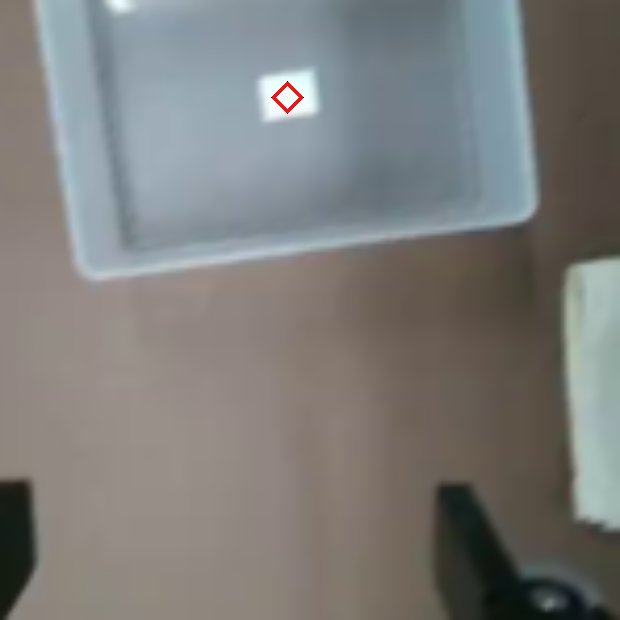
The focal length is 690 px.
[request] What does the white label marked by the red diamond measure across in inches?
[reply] 1.8 inches
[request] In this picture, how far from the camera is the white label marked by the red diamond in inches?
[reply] 22.3 inches
